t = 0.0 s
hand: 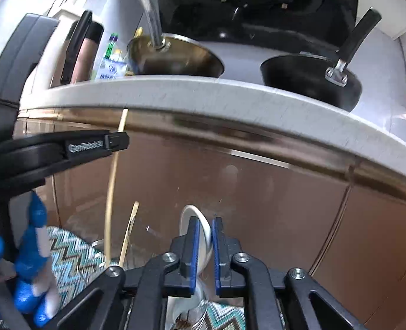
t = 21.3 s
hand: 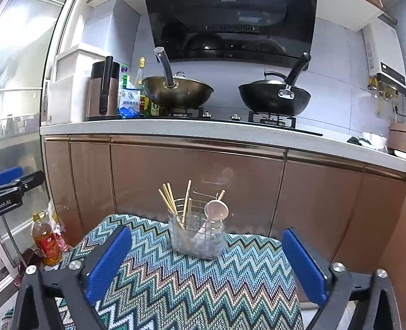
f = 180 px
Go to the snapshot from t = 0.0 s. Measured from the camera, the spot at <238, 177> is 21.6 centimetres away.
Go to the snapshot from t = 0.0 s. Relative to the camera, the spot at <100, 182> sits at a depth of 28.3 centimetres.
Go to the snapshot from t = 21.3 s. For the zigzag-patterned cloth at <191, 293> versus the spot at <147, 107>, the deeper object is the spot at <147, 107>.
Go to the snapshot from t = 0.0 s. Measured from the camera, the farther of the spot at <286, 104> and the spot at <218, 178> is the spot at <218, 178>.
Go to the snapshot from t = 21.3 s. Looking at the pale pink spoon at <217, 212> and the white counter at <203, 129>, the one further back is the white counter.
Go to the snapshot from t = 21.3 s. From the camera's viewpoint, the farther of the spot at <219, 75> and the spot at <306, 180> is the spot at <219, 75>.
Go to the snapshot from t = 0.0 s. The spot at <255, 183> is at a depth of 21.2 centimetres.
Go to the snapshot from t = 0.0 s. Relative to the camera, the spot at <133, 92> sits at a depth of 23.0 centimetres.
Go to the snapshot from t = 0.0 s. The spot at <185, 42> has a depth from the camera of 37.8 centimetres.
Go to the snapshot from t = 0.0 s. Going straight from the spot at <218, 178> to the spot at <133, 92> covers 16.9 centimetres.
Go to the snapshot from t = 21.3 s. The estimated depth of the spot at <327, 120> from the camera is 89.5 centimetres.
